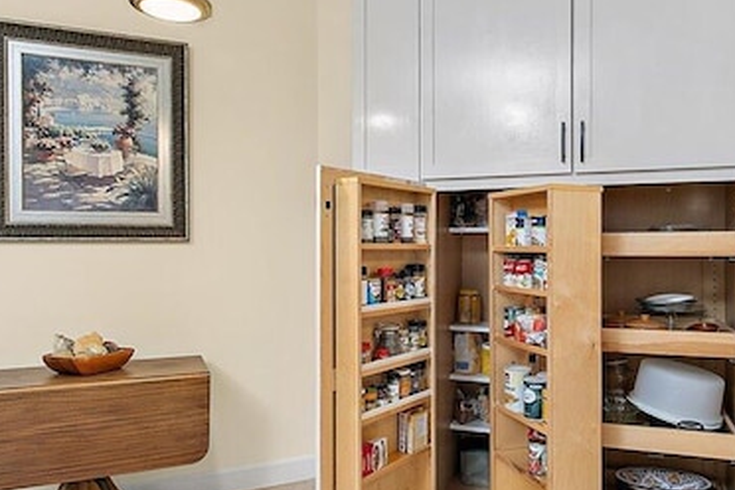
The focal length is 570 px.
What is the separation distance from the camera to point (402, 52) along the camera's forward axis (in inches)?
90.8

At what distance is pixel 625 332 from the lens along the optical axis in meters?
1.83

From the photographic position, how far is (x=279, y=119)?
2918 millimetres

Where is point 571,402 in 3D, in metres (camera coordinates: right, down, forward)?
(0.65, 0.50, 1.72)

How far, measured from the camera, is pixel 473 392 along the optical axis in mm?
2568

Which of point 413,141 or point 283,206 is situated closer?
point 413,141

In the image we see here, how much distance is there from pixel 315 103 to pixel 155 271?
44.8 inches

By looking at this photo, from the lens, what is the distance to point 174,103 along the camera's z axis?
8.93 ft

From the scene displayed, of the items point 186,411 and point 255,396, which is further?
point 255,396

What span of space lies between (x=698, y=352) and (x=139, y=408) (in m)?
2.01

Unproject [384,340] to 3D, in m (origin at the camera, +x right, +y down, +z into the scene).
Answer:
(0.07, 0.35, 2.06)

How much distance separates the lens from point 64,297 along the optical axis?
2.61m

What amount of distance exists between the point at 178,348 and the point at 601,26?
226 cm

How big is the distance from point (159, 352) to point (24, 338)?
0.52 meters

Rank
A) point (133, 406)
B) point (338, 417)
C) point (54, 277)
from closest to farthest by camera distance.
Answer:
1. point (338, 417)
2. point (133, 406)
3. point (54, 277)

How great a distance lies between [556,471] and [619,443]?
0.99 feet

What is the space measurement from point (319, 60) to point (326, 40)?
0.35 ft

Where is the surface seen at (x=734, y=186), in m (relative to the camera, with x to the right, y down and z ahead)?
(1.42, -0.22, 2.05)

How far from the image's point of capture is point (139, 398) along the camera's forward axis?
221cm

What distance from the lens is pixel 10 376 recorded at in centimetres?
232

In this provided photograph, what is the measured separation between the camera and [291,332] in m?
2.93

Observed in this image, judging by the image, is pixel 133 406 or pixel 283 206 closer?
pixel 133 406

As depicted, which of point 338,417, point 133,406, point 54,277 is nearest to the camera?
point 338,417
